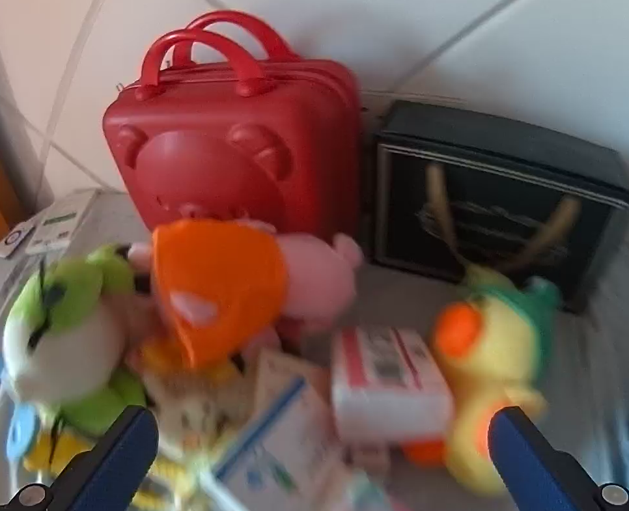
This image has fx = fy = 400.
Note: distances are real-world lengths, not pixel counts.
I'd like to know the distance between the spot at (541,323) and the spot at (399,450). ~16.2 cm
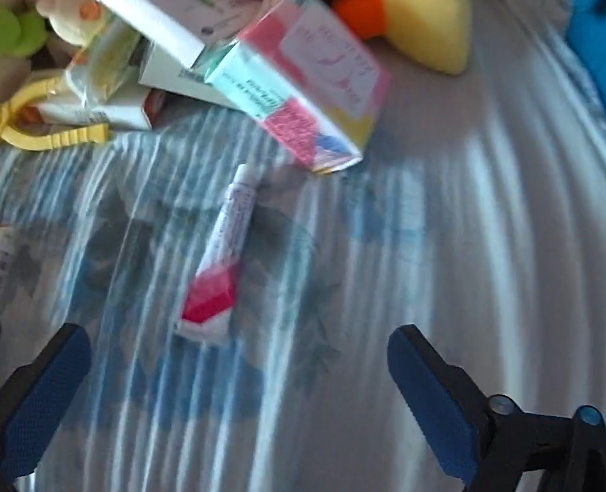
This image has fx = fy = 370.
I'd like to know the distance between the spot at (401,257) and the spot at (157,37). ~15.8 cm
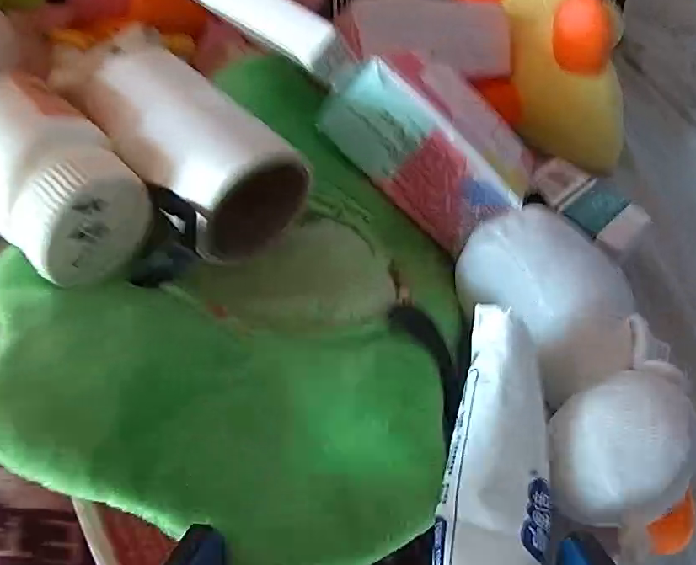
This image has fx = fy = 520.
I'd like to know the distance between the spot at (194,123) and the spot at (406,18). ~14.4 cm
